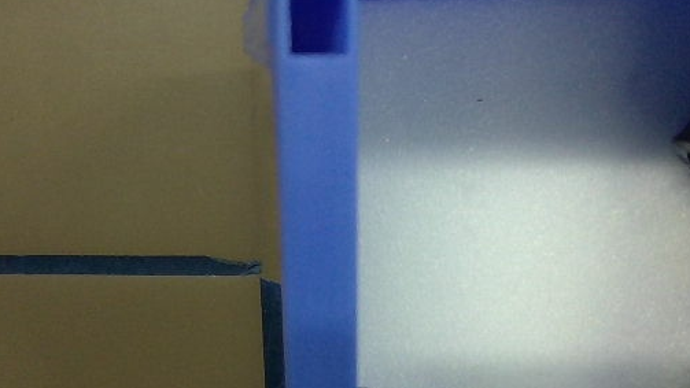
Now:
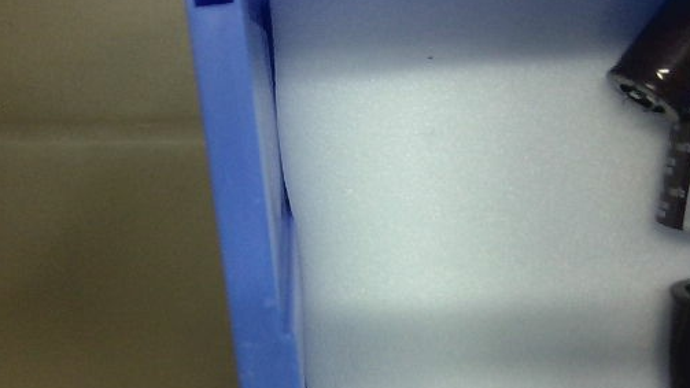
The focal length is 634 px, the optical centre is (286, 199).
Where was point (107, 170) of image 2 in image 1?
out of view
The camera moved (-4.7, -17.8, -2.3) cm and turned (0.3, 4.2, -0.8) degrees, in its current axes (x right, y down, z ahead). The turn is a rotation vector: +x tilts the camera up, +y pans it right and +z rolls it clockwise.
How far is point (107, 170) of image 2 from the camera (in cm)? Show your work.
Same point in image 1: out of view, so can't triangulate
Depth ≈ 27.5 cm
